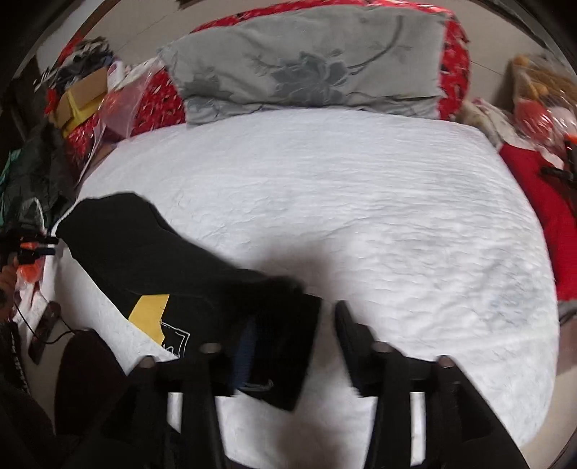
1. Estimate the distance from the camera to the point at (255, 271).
8.4 inches.
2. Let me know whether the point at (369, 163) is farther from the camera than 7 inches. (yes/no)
Yes.
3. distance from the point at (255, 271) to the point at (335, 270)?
3.0 inches.
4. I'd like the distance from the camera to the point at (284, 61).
12.6 inches.
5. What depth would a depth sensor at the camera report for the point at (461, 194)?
8.9 inches.
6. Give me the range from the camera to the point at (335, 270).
8.0 inches.
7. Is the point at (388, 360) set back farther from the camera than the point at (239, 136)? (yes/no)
No.
